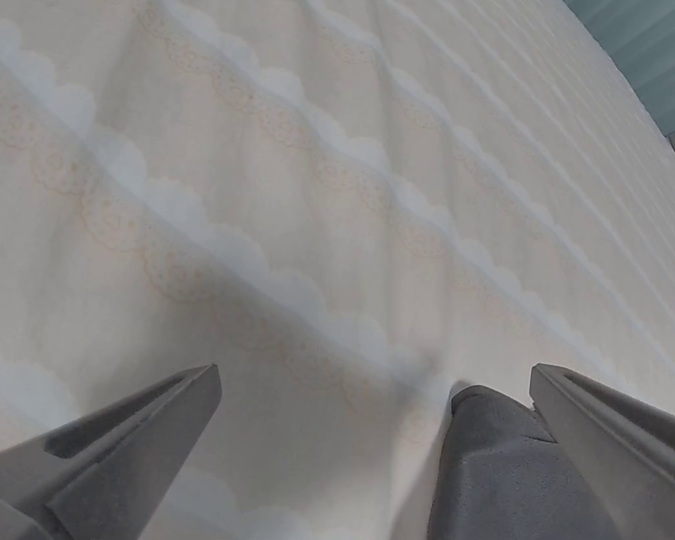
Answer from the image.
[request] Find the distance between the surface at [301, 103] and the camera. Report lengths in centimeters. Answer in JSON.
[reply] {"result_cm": 14.9}
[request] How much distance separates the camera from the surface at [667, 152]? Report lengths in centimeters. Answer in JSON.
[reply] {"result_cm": 75.3}
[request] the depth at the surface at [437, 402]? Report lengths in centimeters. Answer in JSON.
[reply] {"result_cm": 14.6}
